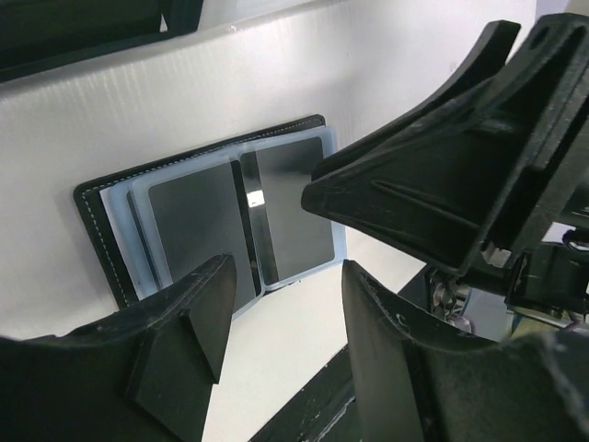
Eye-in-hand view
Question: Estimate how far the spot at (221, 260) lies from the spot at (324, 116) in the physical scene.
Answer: 15.0 centimeters

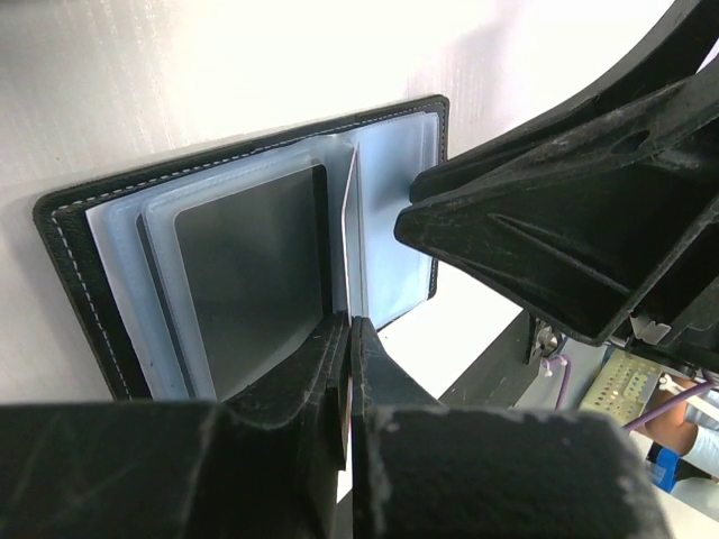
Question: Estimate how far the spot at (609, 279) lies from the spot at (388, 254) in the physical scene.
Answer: 8.6 centimeters

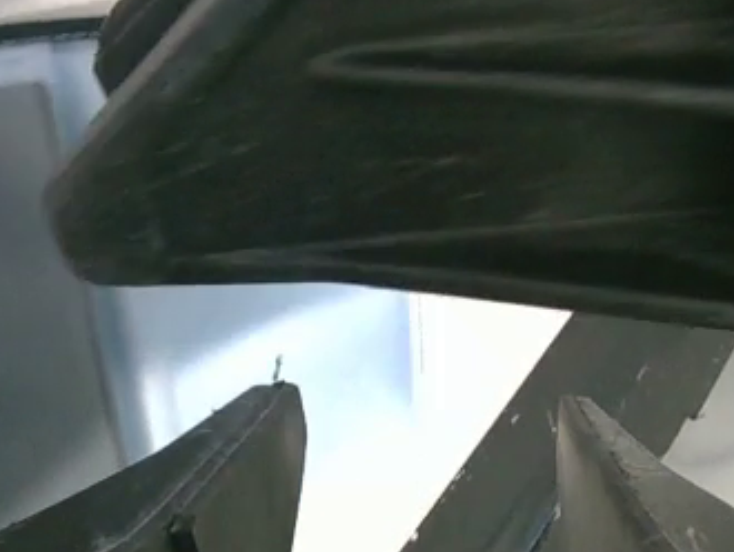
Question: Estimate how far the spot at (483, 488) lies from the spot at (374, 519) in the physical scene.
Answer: 5.5 centimeters

